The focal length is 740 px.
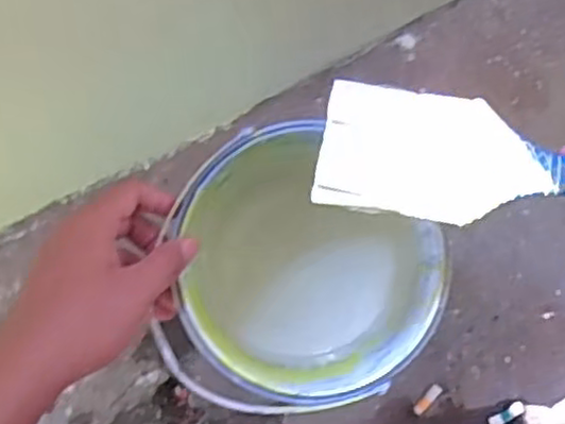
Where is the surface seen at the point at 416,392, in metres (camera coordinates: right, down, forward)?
(0.118, 0.159, 0.645)

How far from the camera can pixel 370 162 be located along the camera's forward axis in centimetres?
41.0

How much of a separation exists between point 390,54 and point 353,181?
1.025 feet

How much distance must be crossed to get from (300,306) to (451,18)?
29.7 centimetres

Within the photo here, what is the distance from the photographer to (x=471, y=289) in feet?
2.11

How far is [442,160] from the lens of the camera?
1.339 feet

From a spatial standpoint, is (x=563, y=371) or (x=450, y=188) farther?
(x=563, y=371)

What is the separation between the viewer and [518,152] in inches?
15.78

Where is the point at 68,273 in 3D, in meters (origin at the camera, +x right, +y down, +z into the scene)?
(-0.117, 0.034, 0.421)

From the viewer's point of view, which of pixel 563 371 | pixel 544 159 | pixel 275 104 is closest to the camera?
pixel 544 159

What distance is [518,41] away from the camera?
65.8 centimetres

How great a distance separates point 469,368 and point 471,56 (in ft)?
0.92

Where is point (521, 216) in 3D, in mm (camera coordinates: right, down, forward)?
(211, 4, 639)

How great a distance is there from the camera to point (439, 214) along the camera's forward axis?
401 mm

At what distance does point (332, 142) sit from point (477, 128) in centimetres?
8.1

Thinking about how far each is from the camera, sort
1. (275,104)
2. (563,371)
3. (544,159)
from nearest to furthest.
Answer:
(544,159)
(563,371)
(275,104)

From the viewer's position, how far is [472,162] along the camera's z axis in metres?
0.40

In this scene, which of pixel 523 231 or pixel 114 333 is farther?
pixel 523 231

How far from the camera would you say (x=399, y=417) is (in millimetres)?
645

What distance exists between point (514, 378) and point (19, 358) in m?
0.41

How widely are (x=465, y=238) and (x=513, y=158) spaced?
253mm

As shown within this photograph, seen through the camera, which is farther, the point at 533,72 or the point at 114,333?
the point at 533,72

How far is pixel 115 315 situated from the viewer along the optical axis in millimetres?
429
